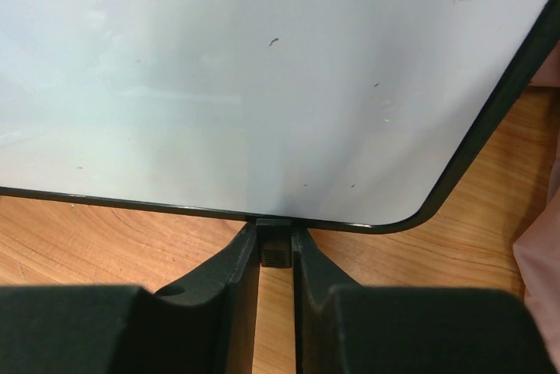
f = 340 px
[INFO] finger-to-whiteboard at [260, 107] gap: 70mm
